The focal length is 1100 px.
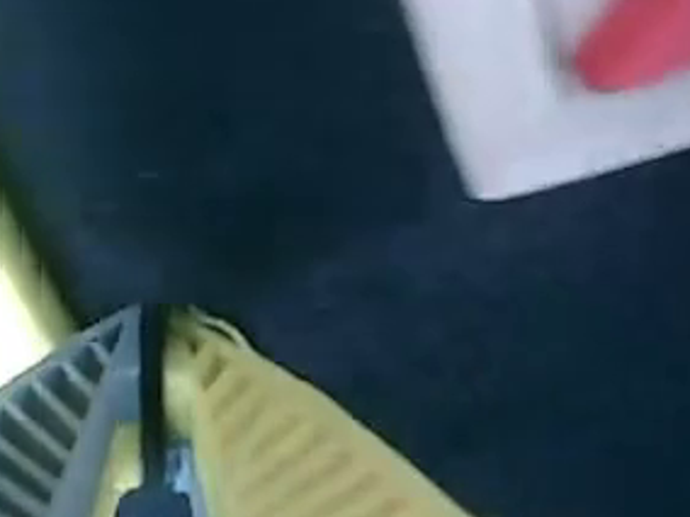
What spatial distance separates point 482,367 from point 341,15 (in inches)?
2.11

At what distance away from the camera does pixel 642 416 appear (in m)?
0.147

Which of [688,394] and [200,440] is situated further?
[688,394]

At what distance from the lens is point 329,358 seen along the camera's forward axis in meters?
0.133

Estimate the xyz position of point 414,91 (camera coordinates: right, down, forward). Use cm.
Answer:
(0.7, -1.6, 10.8)

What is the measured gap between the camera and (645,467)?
15.5 cm

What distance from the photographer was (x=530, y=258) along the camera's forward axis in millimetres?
125

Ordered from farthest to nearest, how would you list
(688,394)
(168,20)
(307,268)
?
1. (688,394)
2. (307,268)
3. (168,20)

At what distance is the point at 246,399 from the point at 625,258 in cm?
4.6

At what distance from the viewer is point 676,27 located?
0.326ft

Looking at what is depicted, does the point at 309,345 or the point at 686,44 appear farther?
the point at 309,345

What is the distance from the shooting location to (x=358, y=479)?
0.328 ft

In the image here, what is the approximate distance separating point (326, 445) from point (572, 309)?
0.041 metres

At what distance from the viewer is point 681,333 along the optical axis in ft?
0.450

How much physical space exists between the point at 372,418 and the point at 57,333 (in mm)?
42

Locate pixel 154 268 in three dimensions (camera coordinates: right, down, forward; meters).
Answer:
(-0.021, 0.001, 0.120)

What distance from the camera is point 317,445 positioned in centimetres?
10.4

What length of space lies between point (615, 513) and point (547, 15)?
0.277 feet

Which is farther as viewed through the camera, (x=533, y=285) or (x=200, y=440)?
(x=533, y=285)

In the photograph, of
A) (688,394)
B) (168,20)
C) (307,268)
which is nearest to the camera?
(168,20)

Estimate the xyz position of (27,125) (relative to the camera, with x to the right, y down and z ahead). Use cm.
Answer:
(-3.1, -1.3, 10.5)

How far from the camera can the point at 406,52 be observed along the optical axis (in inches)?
4.13

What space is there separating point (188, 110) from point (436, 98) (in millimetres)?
24
